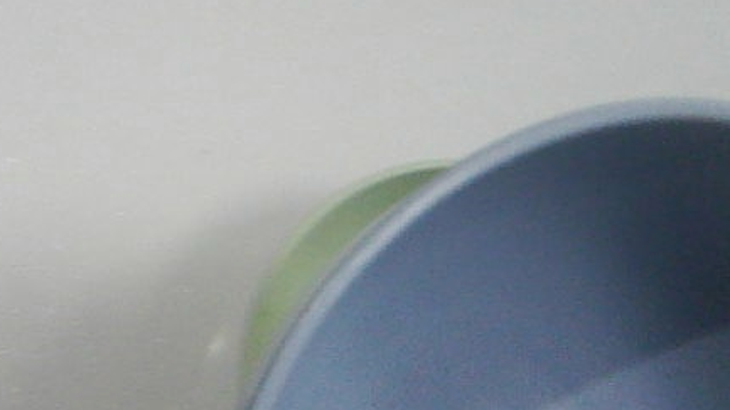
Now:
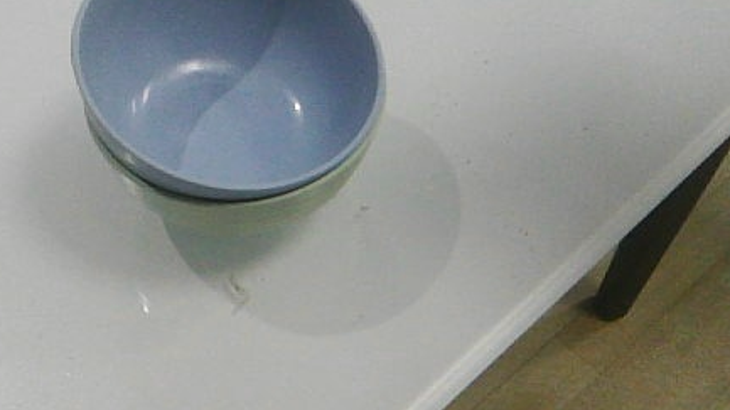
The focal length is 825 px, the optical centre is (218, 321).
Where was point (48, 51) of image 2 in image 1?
[141, 105]
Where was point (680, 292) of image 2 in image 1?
hidden
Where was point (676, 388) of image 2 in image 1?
hidden
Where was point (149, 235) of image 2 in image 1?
out of view
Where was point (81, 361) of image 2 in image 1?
out of view
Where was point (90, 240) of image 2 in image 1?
out of view
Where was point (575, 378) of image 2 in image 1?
hidden
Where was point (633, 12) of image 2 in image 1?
out of view
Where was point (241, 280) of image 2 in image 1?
out of view
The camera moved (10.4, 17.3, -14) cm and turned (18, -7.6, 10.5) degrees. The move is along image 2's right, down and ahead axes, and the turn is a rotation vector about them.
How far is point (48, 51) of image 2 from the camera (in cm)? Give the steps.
Match in image 1: (141, 105)
Lens distortion: small
With the camera's turn undone = (141, 105) rotated by (-18, 7.6, -10.5) degrees = (238, 375)
Disparity in y = 375 - 51 = 324 px
Pixels from centre = 375 - 321 = 54 px
Depth = (focal length * move down - pixels from centre * move ahead) / disparity = (825 * 17.3 - 54 * (-14)) / 324 = (14272.5 - (-756)) / 324 = 15028.5 / 324 = 46.4 cm
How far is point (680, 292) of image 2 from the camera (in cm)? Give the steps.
Match in image 1: hidden, so can't triangulate
Depth by eye: about 123.1 cm
